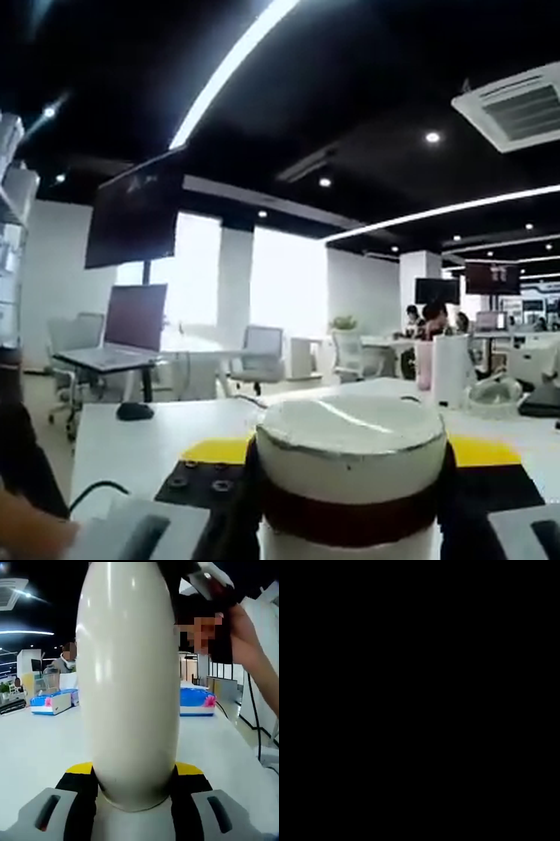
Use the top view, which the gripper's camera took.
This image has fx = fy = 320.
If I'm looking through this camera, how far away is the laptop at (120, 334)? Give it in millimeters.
1052 millimeters
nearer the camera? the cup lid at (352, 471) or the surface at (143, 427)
the cup lid at (352, 471)
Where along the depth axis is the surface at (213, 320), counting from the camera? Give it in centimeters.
490 centimeters
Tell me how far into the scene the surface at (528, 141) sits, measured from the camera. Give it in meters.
1.96 meters
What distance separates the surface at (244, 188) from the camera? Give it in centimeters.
435 centimeters
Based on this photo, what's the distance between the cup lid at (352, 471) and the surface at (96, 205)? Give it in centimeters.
144 centimeters
